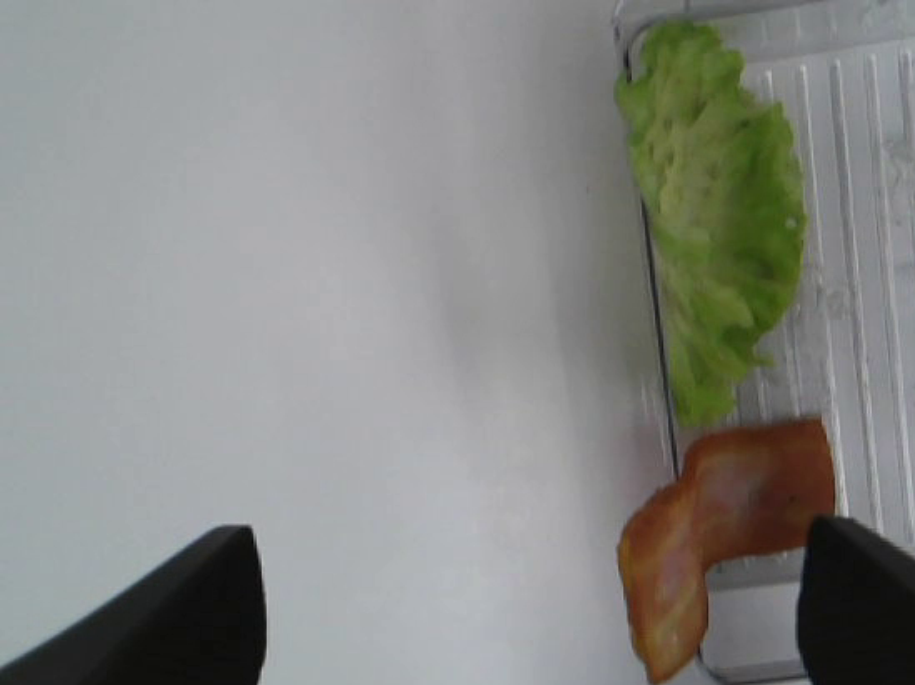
Query: how far is the lettuce off the gripper centerline, left or right? Answer in centimetres.
Result: right: 6.0cm
Query: what's the forward distance to the lettuce from the fingertips along the gripper's pointing direction
Answer in centimetres.
Result: 15.8cm
